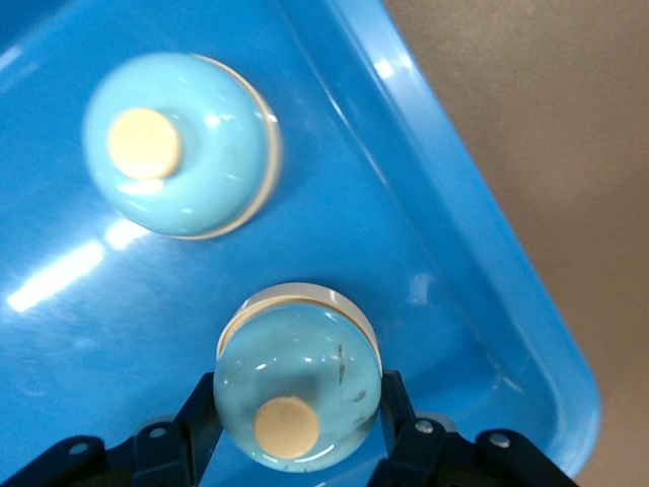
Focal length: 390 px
(1) What's the depth to the surface at column 290, row 193? Use cm.
Solution: 15.2
(2) please estimate depth for the surface at column 87, row 132
Use cm.
Solution: 11.6
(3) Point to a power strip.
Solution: not visible
